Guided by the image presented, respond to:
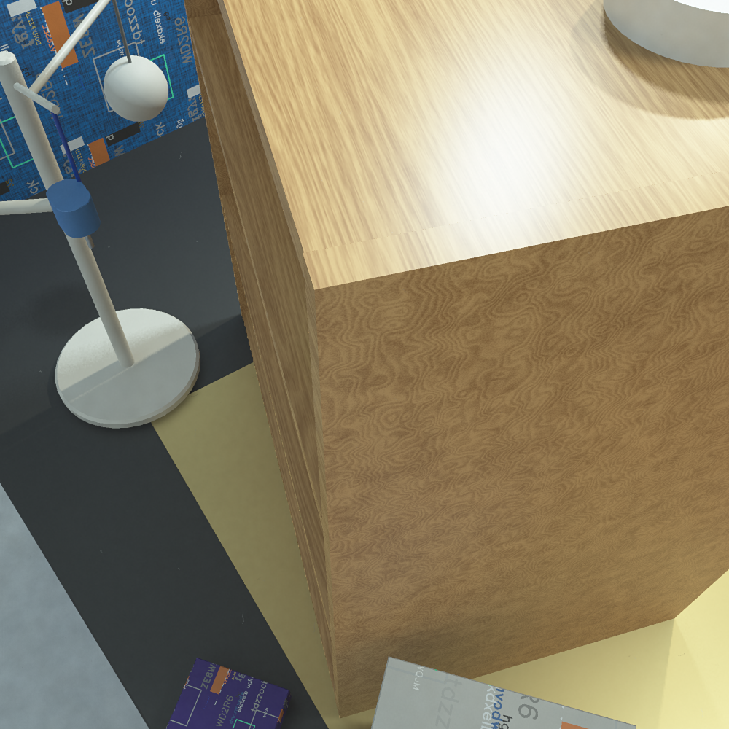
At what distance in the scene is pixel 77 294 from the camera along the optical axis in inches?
36.31

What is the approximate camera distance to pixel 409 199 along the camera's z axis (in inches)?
8.81

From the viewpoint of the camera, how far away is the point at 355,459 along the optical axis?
286mm

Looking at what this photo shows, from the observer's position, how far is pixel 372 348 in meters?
0.231

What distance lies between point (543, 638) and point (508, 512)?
0.302m

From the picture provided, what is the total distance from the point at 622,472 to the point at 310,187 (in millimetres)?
228

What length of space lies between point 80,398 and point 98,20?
0.455 meters

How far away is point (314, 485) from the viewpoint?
1.212 ft

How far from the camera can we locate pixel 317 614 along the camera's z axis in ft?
2.273

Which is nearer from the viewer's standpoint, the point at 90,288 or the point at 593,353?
the point at 593,353

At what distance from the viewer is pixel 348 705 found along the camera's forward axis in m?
0.623

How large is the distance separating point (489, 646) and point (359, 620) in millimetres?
191

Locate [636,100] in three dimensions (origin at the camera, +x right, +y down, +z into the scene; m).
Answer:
(0.088, -0.086, 0.252)

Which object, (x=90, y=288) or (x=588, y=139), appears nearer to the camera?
(x=588, y=139)

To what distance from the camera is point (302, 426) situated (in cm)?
38.8

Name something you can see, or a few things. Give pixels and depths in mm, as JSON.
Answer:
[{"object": "plug", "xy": [73, 209], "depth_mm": 532}]

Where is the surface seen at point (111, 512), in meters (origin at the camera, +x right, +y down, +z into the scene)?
(-0.249, 0.145, 0.763)

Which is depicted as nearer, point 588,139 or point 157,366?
point 588,139
